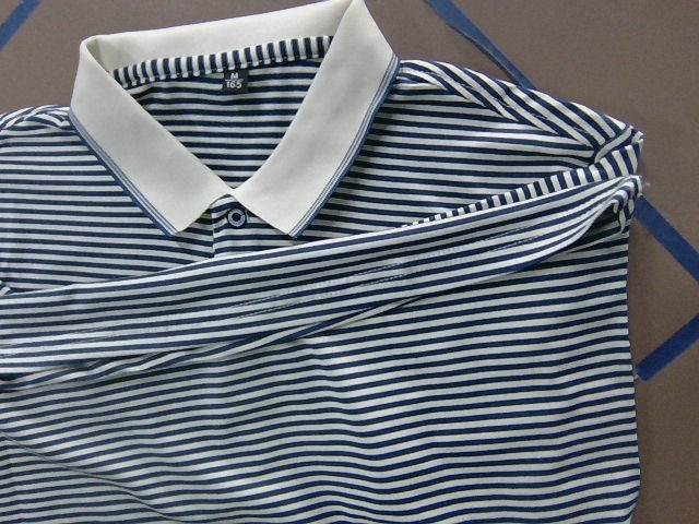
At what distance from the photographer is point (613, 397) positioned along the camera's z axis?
10.55 inches

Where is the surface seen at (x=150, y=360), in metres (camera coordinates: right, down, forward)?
(-0.119, 0.060, 0.300)

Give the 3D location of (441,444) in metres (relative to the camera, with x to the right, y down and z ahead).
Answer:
(0.051, 0.103, 0.283)

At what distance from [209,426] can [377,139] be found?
194 mm

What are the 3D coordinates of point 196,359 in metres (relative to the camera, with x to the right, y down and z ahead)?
(-0.090, 0.058, 0.294)

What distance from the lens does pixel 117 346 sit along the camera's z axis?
0.981ft

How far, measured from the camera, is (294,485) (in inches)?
11.71

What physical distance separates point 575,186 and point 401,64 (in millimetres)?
112

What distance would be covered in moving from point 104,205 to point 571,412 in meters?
0.29

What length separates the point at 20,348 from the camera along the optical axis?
30.7 cm

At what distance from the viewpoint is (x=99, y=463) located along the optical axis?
30.8cm

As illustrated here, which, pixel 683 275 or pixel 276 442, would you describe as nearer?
pixel 683 275

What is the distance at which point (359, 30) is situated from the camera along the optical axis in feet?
0.90

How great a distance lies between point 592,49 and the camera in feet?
0.86

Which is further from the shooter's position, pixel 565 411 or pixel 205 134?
pixel 205 134

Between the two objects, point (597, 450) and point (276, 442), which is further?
point (276, 442)

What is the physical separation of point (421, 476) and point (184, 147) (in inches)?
8.98

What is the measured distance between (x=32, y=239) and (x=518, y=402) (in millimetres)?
303

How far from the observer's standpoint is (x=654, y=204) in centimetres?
26.2

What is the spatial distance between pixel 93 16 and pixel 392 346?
0.864ft

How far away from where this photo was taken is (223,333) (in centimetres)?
28.9
